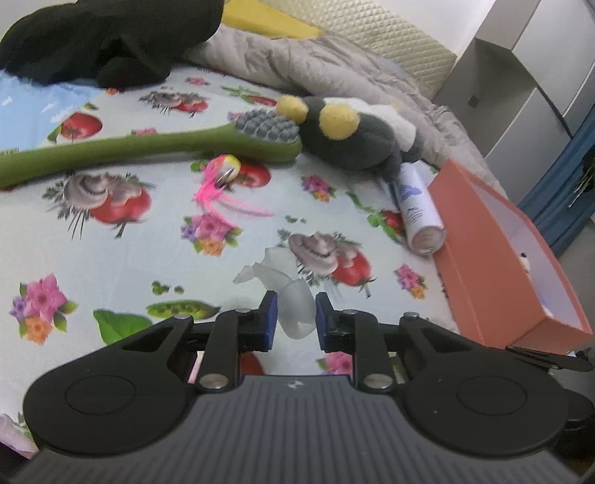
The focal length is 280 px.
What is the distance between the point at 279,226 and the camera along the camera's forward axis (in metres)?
0.313

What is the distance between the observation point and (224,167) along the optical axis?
0.309 m

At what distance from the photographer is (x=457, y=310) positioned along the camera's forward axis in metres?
0.325

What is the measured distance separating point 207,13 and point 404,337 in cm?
67.7

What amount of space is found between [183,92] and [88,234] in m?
0.368

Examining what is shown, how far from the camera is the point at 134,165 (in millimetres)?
282

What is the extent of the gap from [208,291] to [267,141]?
0.227 meters

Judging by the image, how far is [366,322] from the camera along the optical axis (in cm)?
9.7

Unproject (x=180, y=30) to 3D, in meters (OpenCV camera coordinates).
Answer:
(-0.240, -0.423, 0.422)

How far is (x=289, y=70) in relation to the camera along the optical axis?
1.978 ft

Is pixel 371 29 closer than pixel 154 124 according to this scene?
No

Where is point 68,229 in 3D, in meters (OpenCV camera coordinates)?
(-0.208, -0.006, 0.190)

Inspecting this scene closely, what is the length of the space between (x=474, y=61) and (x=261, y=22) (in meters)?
1.633

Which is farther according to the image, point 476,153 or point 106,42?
point 476,153

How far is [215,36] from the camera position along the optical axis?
580mm

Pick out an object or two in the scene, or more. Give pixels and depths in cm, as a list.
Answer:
- small pink feathered toy (223, 182): 31.6 cm
- grey quilt (316, 63): 63.3 cm
- flowered bedsheet (123, 242): 21.2 cm
- long green plush toothbrush (149, 149): 28.4 cm

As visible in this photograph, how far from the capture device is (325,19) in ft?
4.831

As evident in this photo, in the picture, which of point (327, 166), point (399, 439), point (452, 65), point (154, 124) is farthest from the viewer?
point (452, 65)
